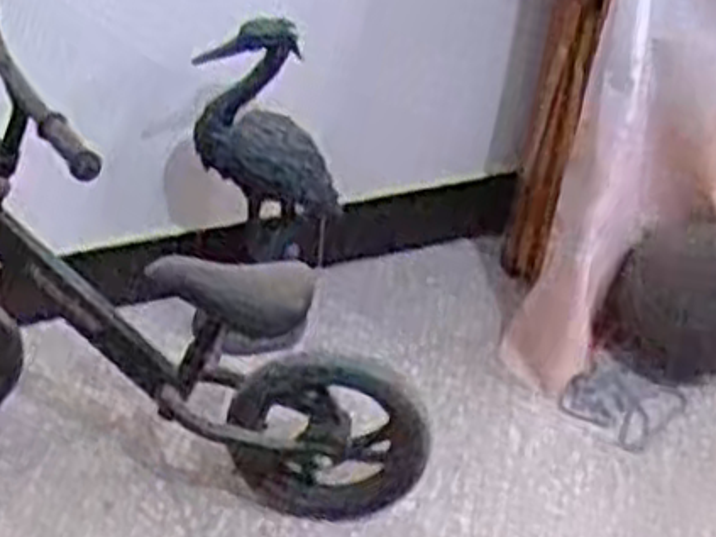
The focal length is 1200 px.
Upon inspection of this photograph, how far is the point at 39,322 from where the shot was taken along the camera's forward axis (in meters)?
1.615

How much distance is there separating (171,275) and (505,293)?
2.375ft

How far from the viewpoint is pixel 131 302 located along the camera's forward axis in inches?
63.69

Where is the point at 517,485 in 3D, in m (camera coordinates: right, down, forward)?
(0.211, 0.289, 1.631)

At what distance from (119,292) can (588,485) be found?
2.243 ft

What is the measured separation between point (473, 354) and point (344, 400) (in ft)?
1.222

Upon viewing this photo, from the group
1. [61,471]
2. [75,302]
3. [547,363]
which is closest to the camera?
[75,302]

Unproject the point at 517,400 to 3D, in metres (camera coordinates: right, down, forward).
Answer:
(0.229, 0.191, 1.764)

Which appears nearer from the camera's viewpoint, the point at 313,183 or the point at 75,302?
the point at 75,302

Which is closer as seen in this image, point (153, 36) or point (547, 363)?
point (153, 36)

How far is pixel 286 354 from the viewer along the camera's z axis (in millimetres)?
1469

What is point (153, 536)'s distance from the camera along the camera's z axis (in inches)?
59.66

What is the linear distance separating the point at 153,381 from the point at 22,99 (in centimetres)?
39.7

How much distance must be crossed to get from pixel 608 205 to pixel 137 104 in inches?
25.91

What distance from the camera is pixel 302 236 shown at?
1731 mm

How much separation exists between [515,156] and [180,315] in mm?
613

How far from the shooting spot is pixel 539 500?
162.3 cm

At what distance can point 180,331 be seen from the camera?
161.2 cm

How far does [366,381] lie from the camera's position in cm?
145.0

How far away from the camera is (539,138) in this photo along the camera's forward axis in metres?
1.838

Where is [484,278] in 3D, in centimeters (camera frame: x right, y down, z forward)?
(19.9, 1.6, 191.7)

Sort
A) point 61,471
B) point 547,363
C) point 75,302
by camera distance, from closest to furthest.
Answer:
1. point 75,302
2. point 61,471
3. point 547,363

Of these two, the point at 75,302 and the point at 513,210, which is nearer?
the point at 75,302
